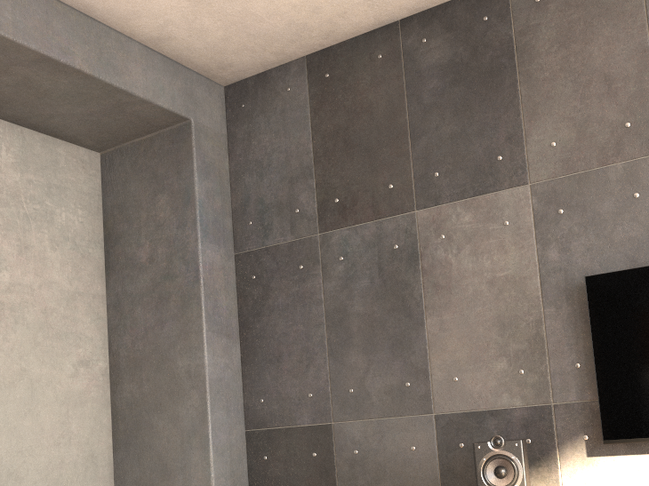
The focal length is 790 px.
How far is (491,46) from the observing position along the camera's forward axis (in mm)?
3913

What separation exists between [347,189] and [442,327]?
93cm

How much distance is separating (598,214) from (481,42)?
1.06 metres

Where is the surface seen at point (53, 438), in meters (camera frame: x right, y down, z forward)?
(-1.45, 1.04, 4.14)

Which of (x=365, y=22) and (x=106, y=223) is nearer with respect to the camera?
(x=365, y=22)

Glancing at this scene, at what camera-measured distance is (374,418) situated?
3901mm

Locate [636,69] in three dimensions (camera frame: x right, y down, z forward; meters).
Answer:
(1.35, -0.75, 3.51)

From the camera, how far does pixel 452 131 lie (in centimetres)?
394

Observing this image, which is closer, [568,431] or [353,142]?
[568,431]

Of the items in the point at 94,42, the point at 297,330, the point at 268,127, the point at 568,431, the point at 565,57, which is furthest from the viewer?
the point at 268,127

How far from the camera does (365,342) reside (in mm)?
4005

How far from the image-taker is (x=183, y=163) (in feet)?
14.7

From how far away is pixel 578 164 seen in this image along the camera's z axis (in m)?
3.57

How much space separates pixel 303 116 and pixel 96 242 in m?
1.43

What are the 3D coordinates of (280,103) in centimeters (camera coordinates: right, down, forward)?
(-25, -78, 457)

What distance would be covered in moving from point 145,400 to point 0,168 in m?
1.45

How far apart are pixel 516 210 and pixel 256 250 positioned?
1523mm

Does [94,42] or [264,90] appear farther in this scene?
[264,90]

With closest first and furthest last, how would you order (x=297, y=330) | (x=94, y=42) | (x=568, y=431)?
(x=568, y=431)
(x=94, y=42)
(x=297, y=330)

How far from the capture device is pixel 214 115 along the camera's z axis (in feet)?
15.4

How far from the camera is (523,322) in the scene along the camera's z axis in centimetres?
358

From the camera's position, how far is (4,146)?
14.1 ft

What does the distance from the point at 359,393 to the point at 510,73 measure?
1719 mm
